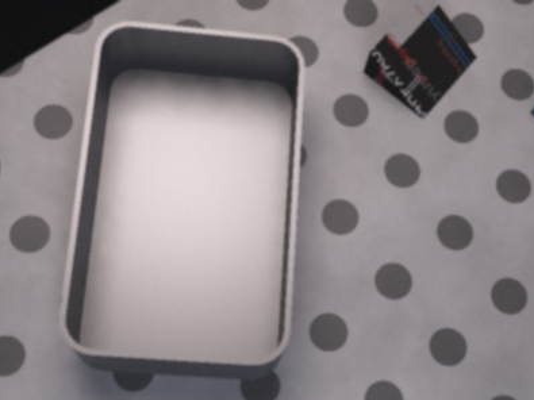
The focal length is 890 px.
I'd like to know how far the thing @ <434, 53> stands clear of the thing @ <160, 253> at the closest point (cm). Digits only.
5
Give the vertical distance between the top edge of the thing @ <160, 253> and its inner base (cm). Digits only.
5
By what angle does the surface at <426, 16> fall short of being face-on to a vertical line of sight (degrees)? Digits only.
29
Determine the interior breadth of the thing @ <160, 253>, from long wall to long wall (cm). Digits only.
11
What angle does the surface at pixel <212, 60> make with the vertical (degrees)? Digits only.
0
